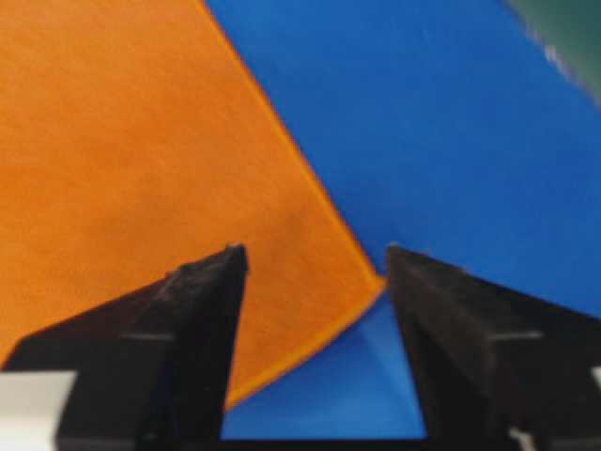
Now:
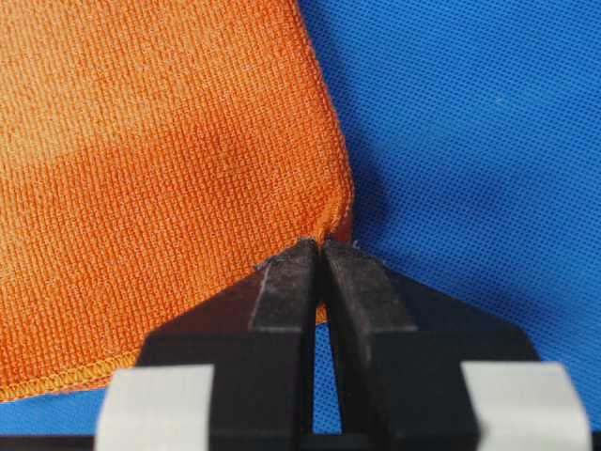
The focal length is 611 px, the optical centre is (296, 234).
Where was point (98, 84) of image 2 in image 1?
out of view
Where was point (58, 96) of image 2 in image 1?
out of view
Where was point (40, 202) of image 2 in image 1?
out of view
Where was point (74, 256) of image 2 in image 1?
out of view
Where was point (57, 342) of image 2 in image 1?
out of view
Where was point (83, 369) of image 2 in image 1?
out of view
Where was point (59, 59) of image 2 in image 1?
out of view
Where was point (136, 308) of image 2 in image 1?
out of view
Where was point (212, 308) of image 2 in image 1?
on the gripper
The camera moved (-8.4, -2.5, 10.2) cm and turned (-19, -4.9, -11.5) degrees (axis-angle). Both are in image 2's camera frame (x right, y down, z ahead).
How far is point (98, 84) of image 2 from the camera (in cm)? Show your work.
In image 1: out of view, so can't triangulate
Estimated depth ≈ 18.7 cm
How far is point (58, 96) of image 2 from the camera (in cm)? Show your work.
In image 1: out of view, so can't triangulate
Estimated depth ≈ 18.6 cm
